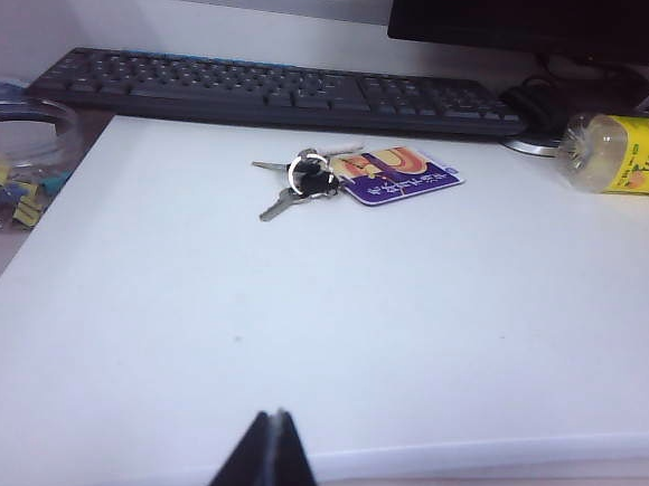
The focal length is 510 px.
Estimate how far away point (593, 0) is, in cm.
46.0
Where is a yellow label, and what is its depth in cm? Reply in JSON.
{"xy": [646, 171], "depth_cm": 41.6}
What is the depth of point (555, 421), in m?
0.23
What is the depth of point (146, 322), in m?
0.24
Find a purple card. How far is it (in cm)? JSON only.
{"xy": [382, 177], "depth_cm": 39.4}
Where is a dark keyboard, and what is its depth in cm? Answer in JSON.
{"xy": [133, 83], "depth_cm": 45.1}
